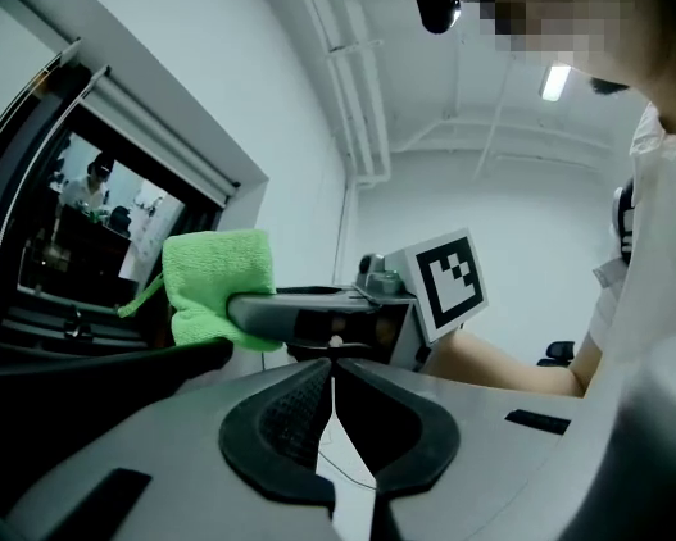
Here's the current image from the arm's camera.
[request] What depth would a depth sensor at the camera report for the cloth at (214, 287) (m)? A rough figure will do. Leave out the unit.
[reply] 0.12
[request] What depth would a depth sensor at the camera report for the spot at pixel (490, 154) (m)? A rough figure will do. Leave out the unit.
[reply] 1.90
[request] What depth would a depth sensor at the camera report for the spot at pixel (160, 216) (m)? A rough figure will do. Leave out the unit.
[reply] 0.84
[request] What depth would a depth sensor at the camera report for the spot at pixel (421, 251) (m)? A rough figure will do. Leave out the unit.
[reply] 0.12
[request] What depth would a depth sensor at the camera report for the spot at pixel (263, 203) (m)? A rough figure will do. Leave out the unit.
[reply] 0.75
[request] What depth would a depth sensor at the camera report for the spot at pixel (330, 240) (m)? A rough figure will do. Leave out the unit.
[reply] 1.58
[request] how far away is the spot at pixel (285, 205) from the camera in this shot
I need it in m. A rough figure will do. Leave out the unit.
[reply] 0.92
